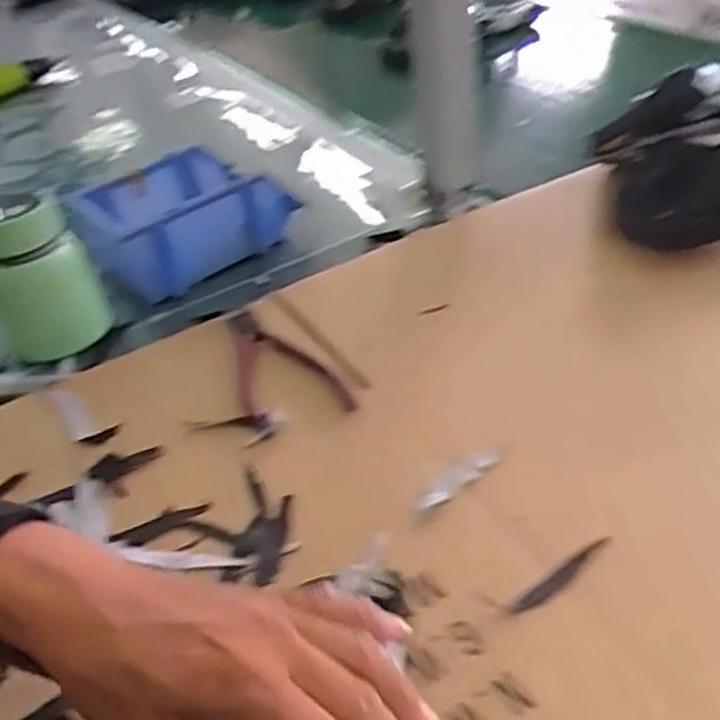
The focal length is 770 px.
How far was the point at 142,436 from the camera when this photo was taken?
505mm

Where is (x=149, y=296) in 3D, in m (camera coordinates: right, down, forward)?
(-0.186, -0.056, 0.680)

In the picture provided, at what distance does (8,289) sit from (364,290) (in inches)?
10.70

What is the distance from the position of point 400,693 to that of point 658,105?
0.521 m

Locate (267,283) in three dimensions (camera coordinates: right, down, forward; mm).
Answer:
(-80, -66, 666)

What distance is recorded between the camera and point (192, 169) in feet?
2.409

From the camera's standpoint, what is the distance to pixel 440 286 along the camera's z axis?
0.586m

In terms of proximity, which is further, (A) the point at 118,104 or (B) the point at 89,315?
(A) the point at 118,104

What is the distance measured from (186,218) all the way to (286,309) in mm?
123

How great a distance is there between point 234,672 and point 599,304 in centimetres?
41.9

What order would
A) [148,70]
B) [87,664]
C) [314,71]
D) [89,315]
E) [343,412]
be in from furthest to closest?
[314,71] → [148,70] → [89,315] → [343,412] → [87,664]

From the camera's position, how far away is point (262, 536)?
439 mm

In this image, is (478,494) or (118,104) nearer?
(478,494)

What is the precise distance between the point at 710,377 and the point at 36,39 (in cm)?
173.5

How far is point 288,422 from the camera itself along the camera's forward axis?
1.656ft

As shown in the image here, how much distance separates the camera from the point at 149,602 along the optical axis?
10.89 inches

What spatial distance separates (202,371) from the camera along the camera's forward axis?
0.554 m

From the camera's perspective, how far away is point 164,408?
1.718 feet

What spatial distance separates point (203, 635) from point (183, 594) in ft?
0.062

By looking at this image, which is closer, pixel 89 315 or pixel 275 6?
pixel 89 315

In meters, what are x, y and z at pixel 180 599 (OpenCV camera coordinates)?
(-0.065, 0.087, 0.280)

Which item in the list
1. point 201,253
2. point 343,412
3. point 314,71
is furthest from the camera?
point 314,71

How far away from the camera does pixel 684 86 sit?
0.619 meters
